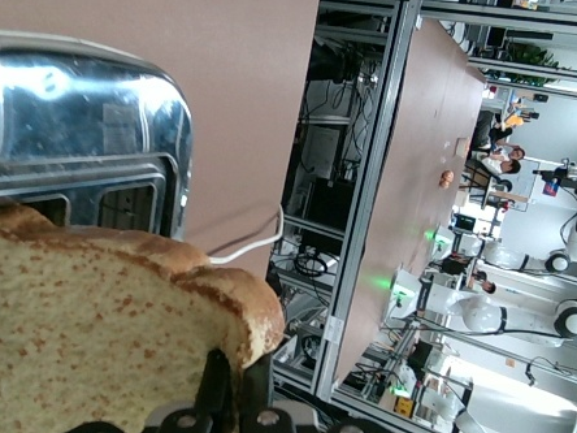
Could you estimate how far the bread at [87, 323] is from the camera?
6.1 inches
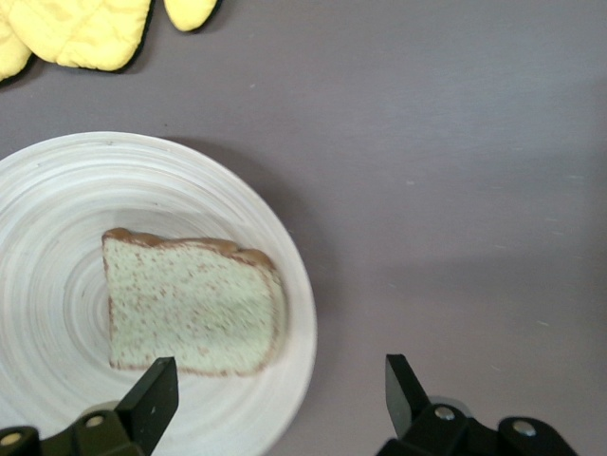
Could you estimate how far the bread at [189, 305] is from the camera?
11.0 inches
